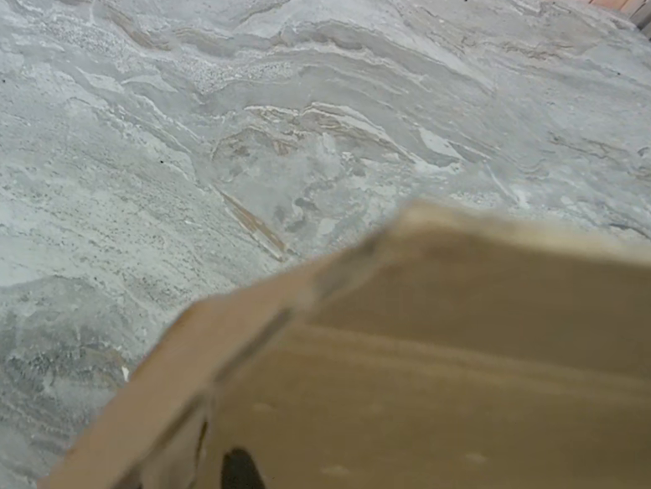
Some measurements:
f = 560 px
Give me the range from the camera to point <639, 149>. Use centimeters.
~58.9 centimeters.
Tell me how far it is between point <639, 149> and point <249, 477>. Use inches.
~23.0 inches.
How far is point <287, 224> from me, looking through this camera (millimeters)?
~342 millimeters.
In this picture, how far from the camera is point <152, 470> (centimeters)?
~8.3 centimeters.
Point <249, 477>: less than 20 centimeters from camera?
Yep.
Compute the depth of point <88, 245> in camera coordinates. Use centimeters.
~27.0 centimeters.
